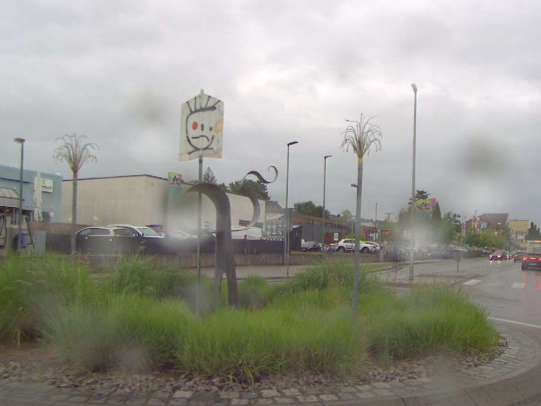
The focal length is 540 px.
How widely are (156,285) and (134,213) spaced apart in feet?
135

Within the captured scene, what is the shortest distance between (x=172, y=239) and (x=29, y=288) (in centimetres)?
2102

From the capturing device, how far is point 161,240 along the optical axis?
27.5 meters

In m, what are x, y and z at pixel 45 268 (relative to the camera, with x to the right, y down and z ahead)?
(-3.06, 0.85, 7.18)

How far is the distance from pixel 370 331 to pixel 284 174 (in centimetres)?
3143

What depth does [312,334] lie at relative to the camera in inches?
207

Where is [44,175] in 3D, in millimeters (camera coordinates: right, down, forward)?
(-18882, -2194, 44718)

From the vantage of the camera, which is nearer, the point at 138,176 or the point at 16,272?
the point at 16,272

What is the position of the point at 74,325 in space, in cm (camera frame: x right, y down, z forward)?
(-198, 118, 530)

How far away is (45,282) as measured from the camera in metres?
7.10

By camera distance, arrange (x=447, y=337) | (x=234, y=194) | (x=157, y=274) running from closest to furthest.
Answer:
(x=447, y=337), (x=157, y=274), (x=234, y=194)

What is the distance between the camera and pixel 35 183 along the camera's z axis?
4101 cm

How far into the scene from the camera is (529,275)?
145ft

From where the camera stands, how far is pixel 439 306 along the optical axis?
7.15 m

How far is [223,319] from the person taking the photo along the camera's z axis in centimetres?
571

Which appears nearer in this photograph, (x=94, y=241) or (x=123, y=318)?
(x=123, y=318)

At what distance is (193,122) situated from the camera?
388 inches

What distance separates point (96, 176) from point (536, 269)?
133 ft

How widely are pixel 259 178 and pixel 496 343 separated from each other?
525 cm

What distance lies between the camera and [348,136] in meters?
7.23

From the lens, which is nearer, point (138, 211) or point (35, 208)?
point (35, 208)

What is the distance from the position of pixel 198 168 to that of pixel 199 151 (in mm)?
302

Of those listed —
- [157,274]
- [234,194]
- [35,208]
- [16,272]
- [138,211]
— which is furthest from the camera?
[234,194]
